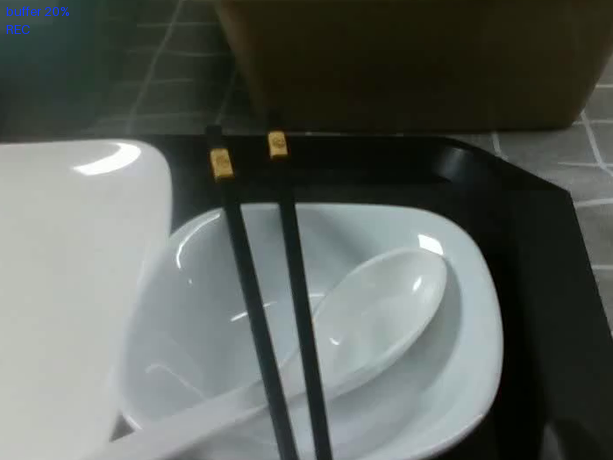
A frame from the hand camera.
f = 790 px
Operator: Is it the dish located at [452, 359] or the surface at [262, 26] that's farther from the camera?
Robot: The surface at [262, 26]
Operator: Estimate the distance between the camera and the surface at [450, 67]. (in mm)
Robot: 382 mm
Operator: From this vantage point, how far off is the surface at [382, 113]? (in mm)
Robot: 411 mm
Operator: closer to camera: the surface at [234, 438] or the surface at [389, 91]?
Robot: The surface at [234, 438]
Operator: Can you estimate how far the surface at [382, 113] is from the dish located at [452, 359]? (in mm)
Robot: 176 mm
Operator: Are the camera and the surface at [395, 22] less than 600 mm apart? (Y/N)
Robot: Y
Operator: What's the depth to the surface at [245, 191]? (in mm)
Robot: 383 mm
